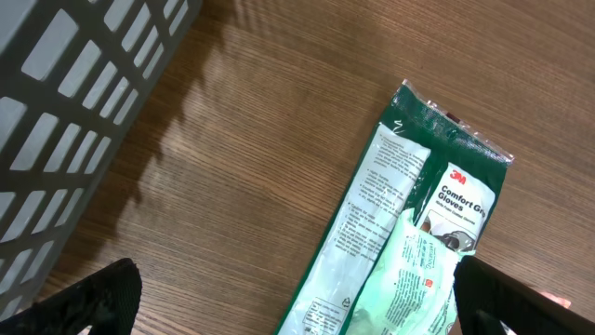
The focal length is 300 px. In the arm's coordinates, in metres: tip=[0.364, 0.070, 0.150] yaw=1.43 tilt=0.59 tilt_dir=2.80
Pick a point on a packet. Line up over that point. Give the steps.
Packet: at (420, 150)
Spot straight below the gripper: (271, 231)
Error right in the image ≈ 0.131 m
Error up in the image ≈ 0.072 m
Image right, in the arm's axes = (cos(yaw), sin(yaw)) = (cos(1.43), sin(1.43)) = (0.140, 0.990)
Image up, in the arm's axes = (-sin(yaw), cos(yaw)) = (-0.990, 0.140)
Move = error right × image right + error up × image up = 0.131 × (0.140, 0.990) + 0.072 × (-0.990, 0.140) = (-0.053, 0.140) m
Goal = tip + move = (0.364, 0.070) + (-0.053, 0.140) = (0.311, 0.210) m
Length of the move = √((-0.053)² + 0.140²) = 0.150 m
Lined up before moving (within 0.02 m)? 0.150 ≥ 0.02, so no
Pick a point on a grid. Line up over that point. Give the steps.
Grid: at (87, 49)
Spot straight below the gripper: (271, 231)
Error right in the image ≈ -0.090 m
Error up in the image ≈ 0.090 m
Image right, in the arm's axes = (cos(yaw), sin(yaw)) = (cos(1.43), sin(1.43)) = (0.140, 0.990)
Image up, in the arm's axes = (-sin(yaw), cos(yaw)) = (-0.990, 0.140)
Move = error right × image right + error up × image up = -0.090 × (0.140, 0.990) + 0.090 × (-0.990, 0.140) = (-0.102, -0.076) m
Goal = tip + move = (0.364, 0.070) + (-0.102, -0.076) = (0.262, -0.006) m
Length of the move = √((-0.102)² + (-0.076)²) = 0.127 m
Lined up before moving (within 0.02 m)? 0.127 ≥ 0.02, so no
